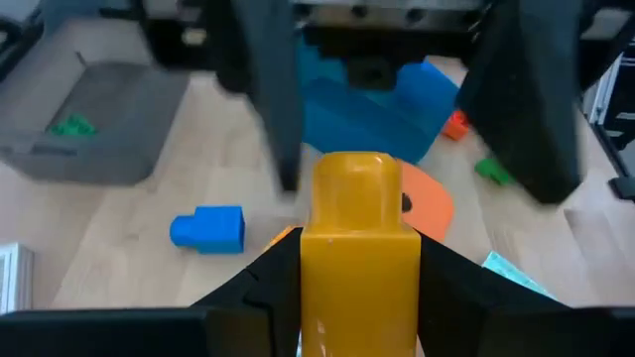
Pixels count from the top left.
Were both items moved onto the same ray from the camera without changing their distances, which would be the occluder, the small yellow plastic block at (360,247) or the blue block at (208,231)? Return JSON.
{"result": "the small yellow plastic block"}
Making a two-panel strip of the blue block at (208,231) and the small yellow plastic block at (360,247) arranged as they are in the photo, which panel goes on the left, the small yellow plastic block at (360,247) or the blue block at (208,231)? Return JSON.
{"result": "the blue block"}
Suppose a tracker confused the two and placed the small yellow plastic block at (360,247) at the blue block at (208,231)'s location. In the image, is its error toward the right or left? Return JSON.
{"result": "left"}
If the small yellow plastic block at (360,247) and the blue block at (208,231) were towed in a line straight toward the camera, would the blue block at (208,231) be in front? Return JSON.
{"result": "no"}
